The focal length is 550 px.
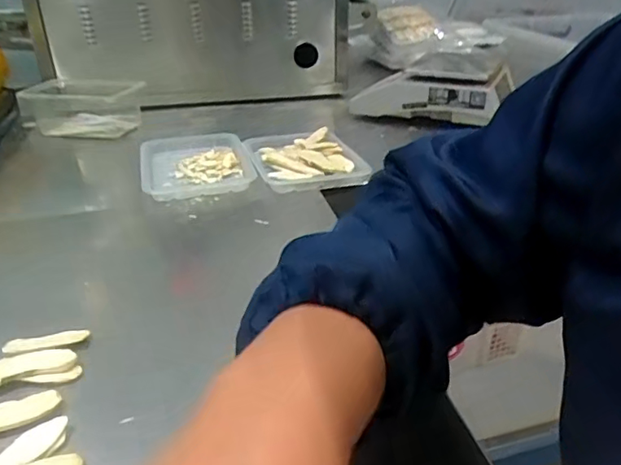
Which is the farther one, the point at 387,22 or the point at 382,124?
the point at 387,22

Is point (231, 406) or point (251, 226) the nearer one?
point (231, 406)

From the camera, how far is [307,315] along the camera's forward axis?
0.235 m

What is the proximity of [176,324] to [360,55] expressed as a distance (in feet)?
3.056

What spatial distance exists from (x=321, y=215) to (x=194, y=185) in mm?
171

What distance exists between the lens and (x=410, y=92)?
0.874m

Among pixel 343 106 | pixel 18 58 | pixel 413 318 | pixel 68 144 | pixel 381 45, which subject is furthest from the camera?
pixel 381 45

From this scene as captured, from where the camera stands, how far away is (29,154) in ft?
2.864

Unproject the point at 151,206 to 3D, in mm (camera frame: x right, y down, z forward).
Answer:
(-188, -31, 657)

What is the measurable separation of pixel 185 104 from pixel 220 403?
0.889m

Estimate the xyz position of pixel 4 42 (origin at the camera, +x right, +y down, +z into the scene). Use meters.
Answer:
(-0.609, -0.378, 1.110)

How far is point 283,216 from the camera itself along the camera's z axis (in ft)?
2.012

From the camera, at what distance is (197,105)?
1.007 meters

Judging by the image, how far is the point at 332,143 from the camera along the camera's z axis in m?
0.767

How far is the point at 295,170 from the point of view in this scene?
0.678 meters

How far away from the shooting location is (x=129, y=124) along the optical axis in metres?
0.902

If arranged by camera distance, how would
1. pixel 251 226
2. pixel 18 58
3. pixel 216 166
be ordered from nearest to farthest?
pixel 251 226 < pixel 216 166 < pixel 18 58

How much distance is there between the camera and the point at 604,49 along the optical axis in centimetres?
24.9

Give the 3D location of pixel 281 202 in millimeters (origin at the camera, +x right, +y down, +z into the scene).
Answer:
(-34, -35, 642)

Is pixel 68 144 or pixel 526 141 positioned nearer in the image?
pixel 526 141

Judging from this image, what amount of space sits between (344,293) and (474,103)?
682 millimetres

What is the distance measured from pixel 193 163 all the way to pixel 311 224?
0.207 m

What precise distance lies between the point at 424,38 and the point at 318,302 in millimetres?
1145
